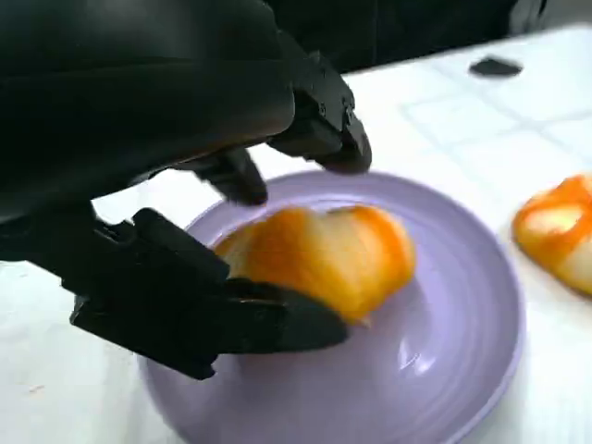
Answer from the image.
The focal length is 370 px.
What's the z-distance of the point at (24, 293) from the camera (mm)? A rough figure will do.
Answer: About 255 millimeters.
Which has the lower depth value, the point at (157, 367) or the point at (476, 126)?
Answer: The point at (157, 367).
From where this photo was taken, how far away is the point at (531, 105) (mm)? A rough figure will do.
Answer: About 363 millimeters.
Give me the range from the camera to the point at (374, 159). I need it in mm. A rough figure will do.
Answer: About 325 millimeters.
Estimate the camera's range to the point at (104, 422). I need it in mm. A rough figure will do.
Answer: About 179 millimeters.
